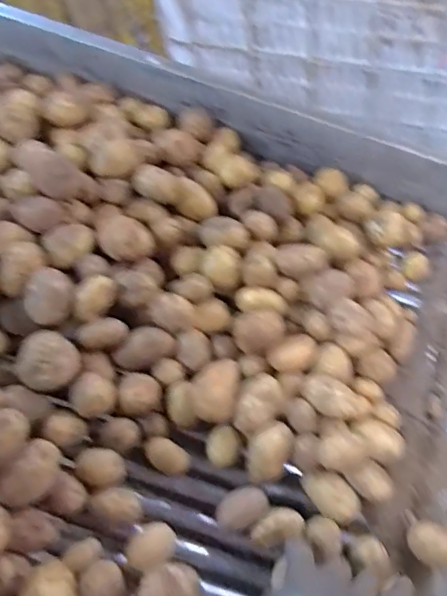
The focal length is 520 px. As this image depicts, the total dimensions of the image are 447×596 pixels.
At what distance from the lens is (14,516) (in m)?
0.48

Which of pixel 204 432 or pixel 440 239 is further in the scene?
pixel 440 239

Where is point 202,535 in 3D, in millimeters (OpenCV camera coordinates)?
(-16, 225, 505)

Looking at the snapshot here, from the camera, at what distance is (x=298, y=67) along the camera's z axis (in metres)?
0.67

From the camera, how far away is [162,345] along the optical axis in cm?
56.3

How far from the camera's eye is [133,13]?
1086 millimetres

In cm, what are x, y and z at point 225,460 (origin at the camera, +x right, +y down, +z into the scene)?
(0.6, 16.7, 54.1)

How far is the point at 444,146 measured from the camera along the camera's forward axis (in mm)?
659

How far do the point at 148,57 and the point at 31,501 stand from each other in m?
0.56

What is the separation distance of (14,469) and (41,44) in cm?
55.9

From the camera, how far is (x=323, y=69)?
2.186 ft

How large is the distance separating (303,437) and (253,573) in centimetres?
13.0

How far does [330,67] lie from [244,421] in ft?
1.52

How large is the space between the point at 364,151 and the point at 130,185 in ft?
1.01

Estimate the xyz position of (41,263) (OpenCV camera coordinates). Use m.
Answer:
(-0.175, -0.035, 0.556)

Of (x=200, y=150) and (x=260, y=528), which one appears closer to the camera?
(x=260, y=528)

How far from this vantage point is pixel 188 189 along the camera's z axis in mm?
628

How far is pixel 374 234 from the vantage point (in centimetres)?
67.1

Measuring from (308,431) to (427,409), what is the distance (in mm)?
161

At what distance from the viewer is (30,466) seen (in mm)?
478

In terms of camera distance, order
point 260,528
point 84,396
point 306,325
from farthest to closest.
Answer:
point 306,325 > point 84,396 > point 260,528

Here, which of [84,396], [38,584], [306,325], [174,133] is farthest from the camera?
[174,133]
